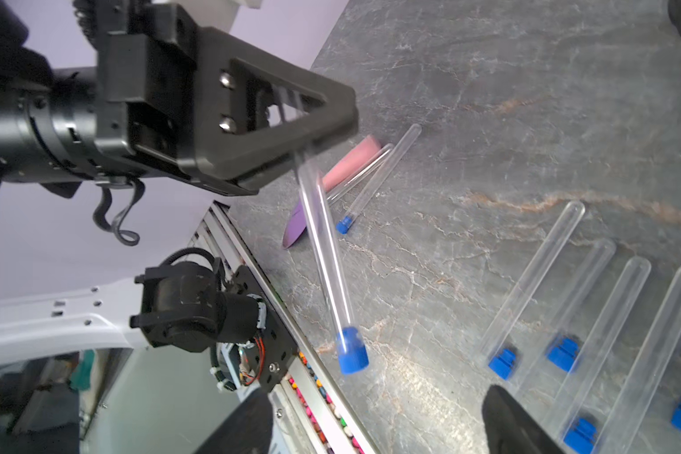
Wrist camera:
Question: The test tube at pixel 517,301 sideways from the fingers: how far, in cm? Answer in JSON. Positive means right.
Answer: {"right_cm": 12.0}

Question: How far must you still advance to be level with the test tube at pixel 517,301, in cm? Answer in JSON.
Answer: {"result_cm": 14.5}

